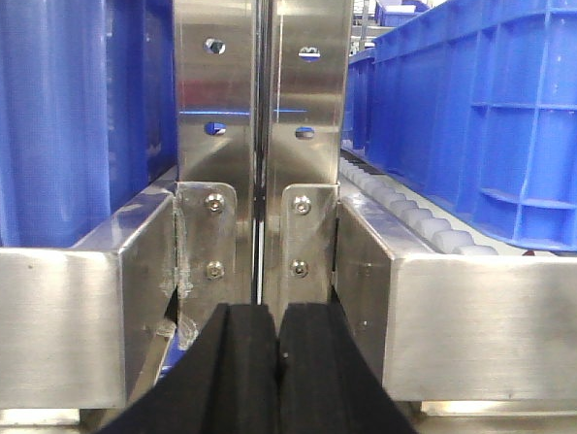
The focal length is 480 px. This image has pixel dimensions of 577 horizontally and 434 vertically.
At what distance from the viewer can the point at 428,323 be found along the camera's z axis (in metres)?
0.21

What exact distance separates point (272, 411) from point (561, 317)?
0.591 feet

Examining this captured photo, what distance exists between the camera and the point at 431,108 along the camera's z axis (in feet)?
1.38

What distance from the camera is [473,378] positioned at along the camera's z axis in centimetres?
21.1

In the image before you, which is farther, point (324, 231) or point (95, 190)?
point (324, 231)

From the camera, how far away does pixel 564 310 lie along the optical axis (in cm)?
21.3

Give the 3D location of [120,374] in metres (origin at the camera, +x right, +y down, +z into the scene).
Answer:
(-0.070, 0.065, 0.200)

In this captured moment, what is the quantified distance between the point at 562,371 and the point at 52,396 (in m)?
0.21

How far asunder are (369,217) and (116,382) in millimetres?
160

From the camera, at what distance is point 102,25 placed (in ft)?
0.74

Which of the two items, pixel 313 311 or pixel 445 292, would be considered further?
pixel 445 292

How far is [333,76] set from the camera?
286mm

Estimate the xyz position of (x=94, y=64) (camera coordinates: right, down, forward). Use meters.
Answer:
(-0.095, -0.074, 0.229)

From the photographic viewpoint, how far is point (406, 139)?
489mm

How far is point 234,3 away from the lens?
25.8cm

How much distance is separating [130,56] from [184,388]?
0.825 feet

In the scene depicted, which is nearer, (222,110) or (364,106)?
(222,110)

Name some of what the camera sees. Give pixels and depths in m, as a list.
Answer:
- blue crate [494, 115]: 0.306 m
